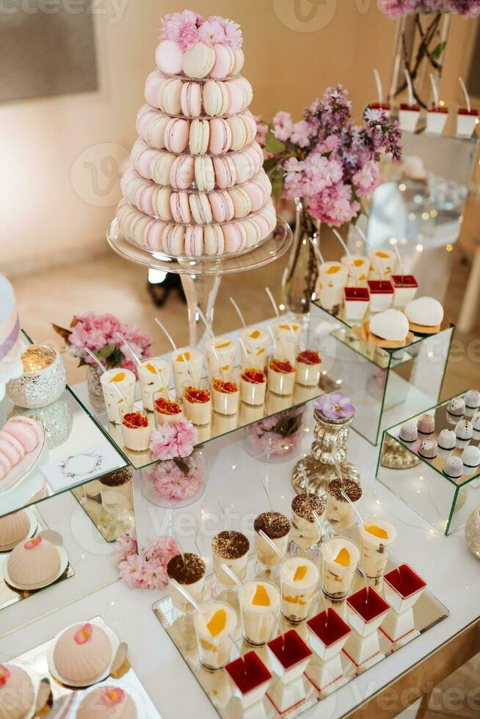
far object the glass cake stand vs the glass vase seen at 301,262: the glass vase
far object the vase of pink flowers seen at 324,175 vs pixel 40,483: the vase of pink flowers seen at 324,175
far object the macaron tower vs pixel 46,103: pixel 46,103
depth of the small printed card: 1.4 metres
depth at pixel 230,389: 1.6 metres
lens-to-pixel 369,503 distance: 1.6 metres
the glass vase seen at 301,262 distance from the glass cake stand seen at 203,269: 0.4 metres
